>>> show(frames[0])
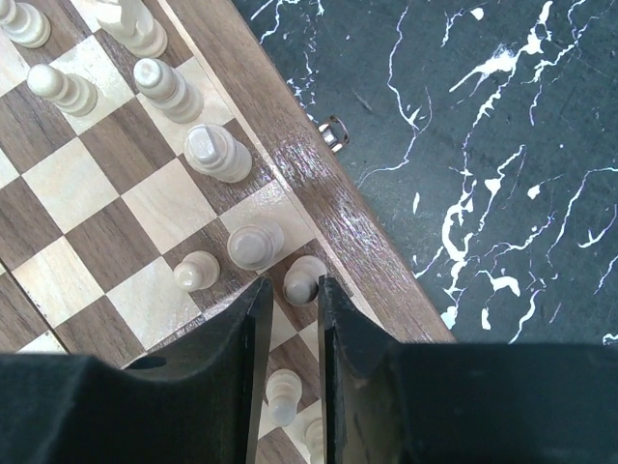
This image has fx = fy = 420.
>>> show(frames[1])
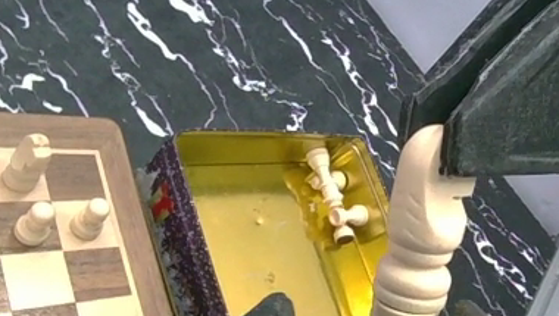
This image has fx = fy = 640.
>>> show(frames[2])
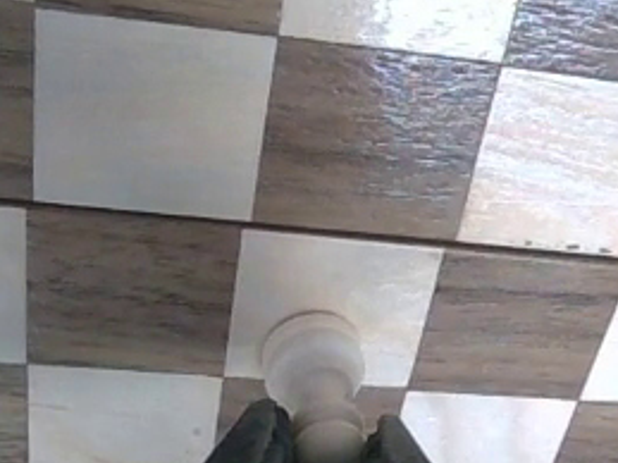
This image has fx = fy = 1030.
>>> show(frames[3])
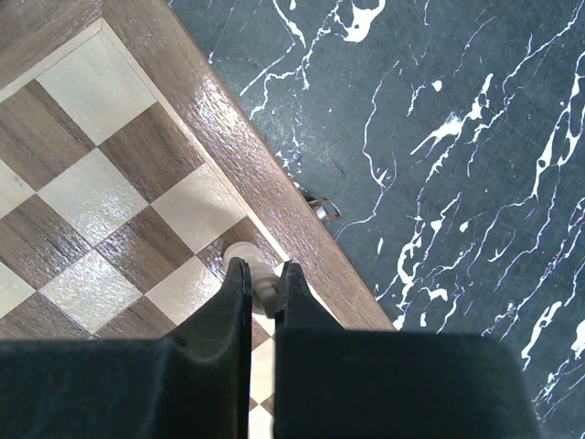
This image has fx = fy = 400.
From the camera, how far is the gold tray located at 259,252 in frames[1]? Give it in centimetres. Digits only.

45.2

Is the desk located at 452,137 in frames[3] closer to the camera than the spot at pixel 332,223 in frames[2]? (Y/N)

N

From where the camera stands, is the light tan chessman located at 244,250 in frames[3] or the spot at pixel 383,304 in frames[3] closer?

light tan chessman located at 244,250 in frames[3]

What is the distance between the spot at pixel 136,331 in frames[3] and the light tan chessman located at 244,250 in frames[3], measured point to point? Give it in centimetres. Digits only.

6.3

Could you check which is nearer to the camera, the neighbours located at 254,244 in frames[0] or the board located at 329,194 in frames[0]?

neighbours

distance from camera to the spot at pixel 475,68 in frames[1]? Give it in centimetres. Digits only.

13.0

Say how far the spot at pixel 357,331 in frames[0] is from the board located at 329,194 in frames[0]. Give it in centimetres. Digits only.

9.6

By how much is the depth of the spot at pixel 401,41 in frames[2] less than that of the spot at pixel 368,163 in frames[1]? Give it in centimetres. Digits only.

36.1

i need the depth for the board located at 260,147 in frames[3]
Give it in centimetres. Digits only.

17.4

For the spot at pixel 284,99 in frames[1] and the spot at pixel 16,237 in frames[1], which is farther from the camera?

spot at pixel 284,99 in frames[1]

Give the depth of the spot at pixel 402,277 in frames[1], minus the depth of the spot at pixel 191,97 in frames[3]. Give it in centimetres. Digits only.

-3.1

